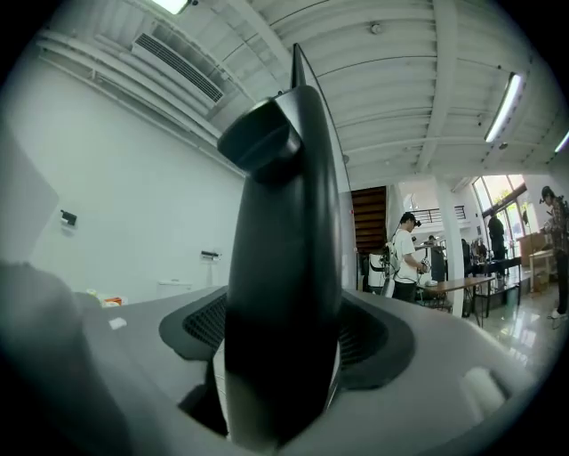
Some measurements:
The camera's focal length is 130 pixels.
The camera sees point (210, 248) at a depth of 1.70 m.
The camera sees point (195, 175) at a depth of 1.60 m.
The camera sees point (392, 199) at a depth of 2.43 m.
The camera sees point (373, 156) at a depth of 1.93 m.
The camera sees point (185, 255) at a depth of 1.41 m.
The camera sees point (173, 244) at a depth of 1.31 m.
The image puts point (160, 274) at a depth of 1.12 m.
